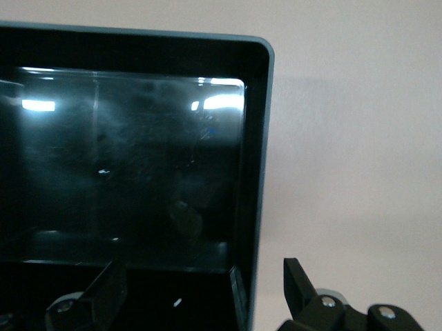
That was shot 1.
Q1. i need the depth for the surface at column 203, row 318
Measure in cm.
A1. Looks like 24.5 cm.

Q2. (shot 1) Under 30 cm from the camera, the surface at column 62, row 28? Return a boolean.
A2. true

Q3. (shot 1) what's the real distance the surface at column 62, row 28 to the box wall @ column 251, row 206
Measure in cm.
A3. ~18.2 cm

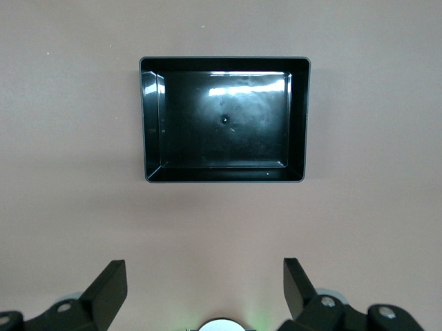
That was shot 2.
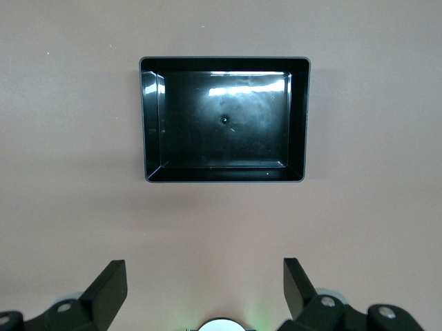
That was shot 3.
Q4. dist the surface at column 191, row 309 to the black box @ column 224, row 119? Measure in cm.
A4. 50.1 cm or so.

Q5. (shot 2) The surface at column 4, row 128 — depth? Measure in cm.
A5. About 61.3 cm.

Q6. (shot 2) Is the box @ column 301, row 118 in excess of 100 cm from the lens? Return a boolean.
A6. false

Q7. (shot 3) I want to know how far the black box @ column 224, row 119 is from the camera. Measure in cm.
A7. Around 60.9 cm.

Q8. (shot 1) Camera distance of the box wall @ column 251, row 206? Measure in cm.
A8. It's 22.5 cm away.

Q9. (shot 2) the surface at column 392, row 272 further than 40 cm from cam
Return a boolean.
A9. true

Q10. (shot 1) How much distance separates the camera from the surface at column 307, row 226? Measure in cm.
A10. It's roughly 30.3 cm from the lens.

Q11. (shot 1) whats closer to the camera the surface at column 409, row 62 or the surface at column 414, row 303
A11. The surface at column 409, row 62 is nearer.

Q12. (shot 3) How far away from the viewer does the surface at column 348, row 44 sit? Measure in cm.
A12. Maybe 57.1 cm.

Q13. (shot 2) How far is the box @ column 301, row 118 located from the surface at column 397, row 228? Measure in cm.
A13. About 38.5 cm, straight-line.

